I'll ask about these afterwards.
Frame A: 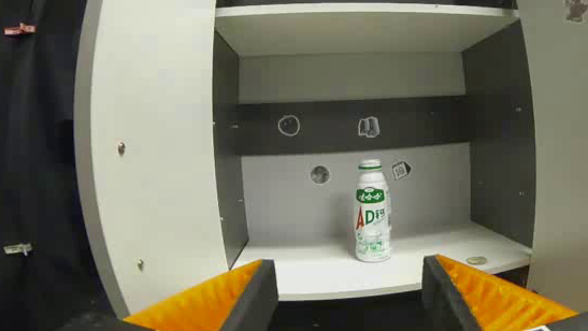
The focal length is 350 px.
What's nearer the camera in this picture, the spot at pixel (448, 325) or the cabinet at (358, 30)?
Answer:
The spot at pixel (448, 325)
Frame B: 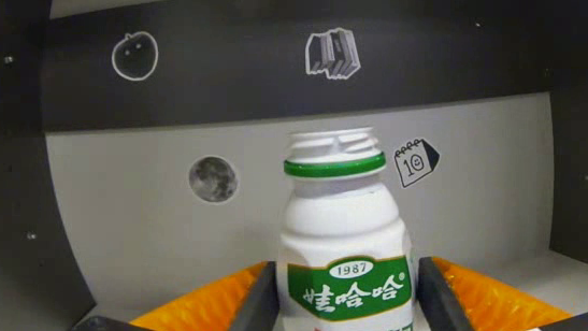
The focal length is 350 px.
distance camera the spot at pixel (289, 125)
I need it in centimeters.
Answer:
Approx. 25.2cm
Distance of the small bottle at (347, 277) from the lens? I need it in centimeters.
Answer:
Approx. 11.4cm
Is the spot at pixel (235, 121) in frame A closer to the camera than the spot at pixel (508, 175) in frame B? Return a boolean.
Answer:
False
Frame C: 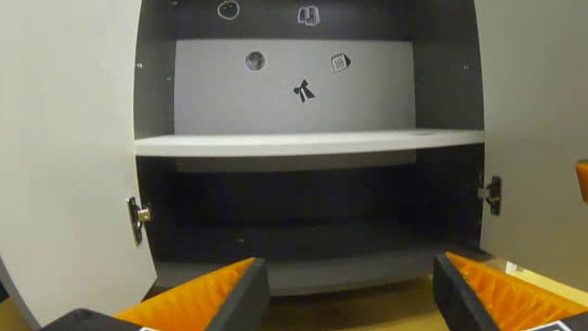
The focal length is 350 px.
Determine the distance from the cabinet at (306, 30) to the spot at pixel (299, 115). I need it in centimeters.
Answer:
Approx. 19.4cm
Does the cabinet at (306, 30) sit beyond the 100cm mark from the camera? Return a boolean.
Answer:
False
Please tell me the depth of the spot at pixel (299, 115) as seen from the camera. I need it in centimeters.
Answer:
Approx. 66.6cm
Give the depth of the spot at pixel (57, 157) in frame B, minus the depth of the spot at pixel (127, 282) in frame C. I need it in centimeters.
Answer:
-7.8cm
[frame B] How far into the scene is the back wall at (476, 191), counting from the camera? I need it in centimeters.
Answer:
Approx. 27.6cm
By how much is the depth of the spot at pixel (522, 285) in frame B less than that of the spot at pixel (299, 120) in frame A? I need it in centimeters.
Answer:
42.8cm
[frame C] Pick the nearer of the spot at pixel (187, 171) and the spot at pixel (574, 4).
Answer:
The spot at pixel (574, 4)
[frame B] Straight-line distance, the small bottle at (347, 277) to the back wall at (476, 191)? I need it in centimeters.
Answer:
Approx. 21.6cm
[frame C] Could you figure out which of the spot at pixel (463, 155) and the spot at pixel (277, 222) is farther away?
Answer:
The spot at pixel (277, 222)
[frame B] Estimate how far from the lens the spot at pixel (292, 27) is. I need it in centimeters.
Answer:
Approx. 23.8cm
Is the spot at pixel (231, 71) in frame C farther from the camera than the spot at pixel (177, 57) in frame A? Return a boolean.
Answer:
True
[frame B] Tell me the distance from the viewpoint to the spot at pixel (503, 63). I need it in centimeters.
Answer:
Approx. 25.1cm
